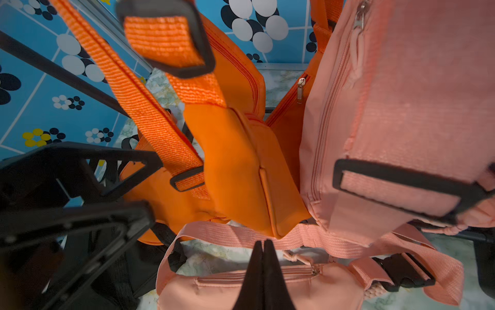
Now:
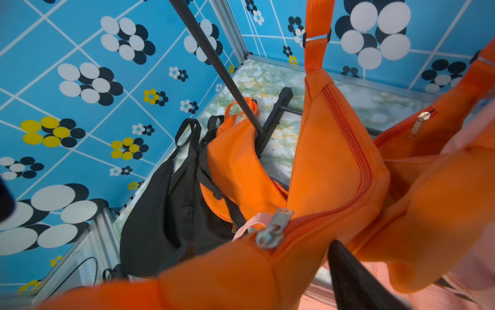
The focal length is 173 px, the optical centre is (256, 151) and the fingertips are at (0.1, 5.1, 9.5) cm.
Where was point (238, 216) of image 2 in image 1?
[169, 235]
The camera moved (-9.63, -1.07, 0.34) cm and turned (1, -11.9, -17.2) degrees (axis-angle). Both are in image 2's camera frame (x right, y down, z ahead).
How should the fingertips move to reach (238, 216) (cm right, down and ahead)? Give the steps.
Match in image 1: (169, 235)
Lens distortion: small
Corrected for the turn = (169, 235) rotated by (-1, 11.9, 17.2) degrees = (190, 209)
Disparity in x = 190 - 238 = -48 px
Pixels from centre = 190 - 256 = -66 px
Depth = (focal length × move right - pixels from centre × move ahead) / disparity = (173 × (-9.63) - (-66) × 0.34) / (-48) = (-1665.99 - (-22.44)) / (-48) = -1643.55 / (-48) = 34.2 cm
Right of the camera ≈ -3.6 cm
Down from the camera ≈ 11.9 cm
Offset = (right, down, depth) - fingertips = (-3.6, 11.9, 34.2) - (0.1, 5.1, 9.5) = (-3.7, 6.8, 24.7) cm
Is that point where the fingertips would close? no
